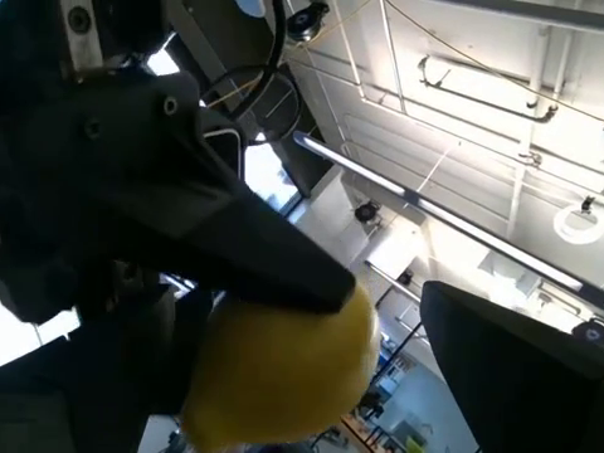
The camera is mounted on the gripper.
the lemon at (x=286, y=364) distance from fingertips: 2.8 centimeters.
